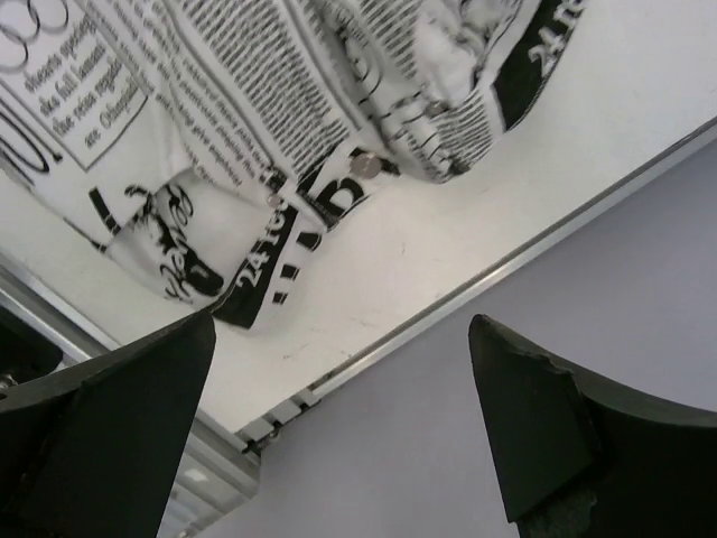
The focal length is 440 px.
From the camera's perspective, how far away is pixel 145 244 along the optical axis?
249 mm

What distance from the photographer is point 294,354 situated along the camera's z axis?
0.327 meters

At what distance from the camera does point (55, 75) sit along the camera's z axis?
8.75 inches

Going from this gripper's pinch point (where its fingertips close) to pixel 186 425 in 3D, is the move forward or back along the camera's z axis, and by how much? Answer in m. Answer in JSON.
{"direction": "back", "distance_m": 0.024}

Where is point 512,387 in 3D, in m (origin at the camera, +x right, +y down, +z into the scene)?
(0.038, 0.027, 0.108)

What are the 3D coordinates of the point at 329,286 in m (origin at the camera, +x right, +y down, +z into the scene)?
(-0.020, 0.007, 0.307)

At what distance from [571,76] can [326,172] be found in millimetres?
162

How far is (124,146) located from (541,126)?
24.6 centimetres

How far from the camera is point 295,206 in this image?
26.1 centimetres

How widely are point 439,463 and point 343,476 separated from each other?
0.273 ft

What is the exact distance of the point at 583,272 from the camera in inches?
12.94

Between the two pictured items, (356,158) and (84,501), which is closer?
(84,501)

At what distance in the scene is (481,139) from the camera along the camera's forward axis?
0.229 meters

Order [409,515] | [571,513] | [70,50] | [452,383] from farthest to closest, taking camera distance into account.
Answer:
[452,383]
[409,515]
[70,50]
[571,513]

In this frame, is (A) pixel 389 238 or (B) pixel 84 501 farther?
(A) pixel 389 238

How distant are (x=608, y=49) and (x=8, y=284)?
1.315 ft

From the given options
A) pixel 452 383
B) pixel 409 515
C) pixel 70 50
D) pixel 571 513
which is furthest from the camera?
pixel 452 383

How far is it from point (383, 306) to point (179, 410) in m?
0.212

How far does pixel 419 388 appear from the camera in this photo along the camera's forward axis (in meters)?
0.336

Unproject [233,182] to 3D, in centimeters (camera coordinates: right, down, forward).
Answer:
(-6.7, -5.0, 23.6)

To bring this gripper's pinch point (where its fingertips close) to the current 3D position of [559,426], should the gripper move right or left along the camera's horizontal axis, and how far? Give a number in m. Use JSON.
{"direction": "right", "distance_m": 0.044}

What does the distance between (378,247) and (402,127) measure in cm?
9.5

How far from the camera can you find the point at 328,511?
31.8cm

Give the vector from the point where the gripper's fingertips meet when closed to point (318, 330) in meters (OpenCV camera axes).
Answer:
(-0.023, 0.023, 0.171)

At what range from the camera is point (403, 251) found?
30.3 cm

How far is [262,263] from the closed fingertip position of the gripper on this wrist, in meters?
0.130

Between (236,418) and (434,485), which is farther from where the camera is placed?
(236,418)
